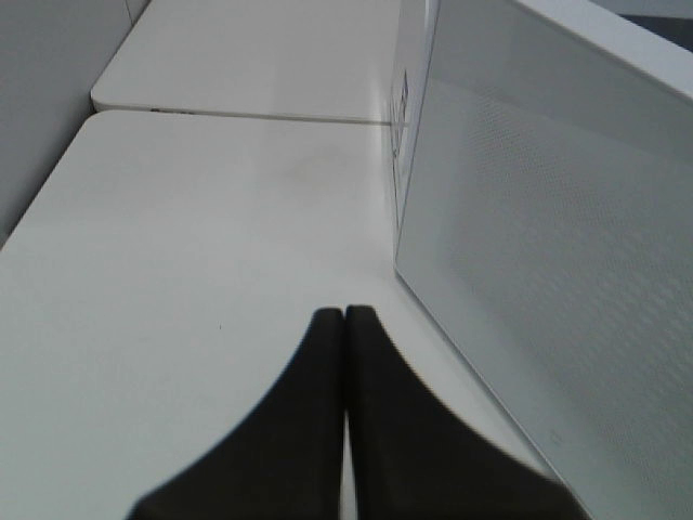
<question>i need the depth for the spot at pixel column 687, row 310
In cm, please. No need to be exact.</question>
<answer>23 centimetres.</answer>
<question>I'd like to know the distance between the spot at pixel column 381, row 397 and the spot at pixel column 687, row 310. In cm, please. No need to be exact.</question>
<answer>20 centimetres.</answer>
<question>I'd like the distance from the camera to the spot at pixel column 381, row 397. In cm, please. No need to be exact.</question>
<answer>8 centimetres.</answer>
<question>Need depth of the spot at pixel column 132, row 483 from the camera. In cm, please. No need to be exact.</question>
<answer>32 centimetres.</answer>
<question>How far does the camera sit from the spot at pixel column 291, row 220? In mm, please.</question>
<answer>501 millimetres.</answer>
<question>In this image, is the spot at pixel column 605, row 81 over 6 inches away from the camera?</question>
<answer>Yes.</answer>
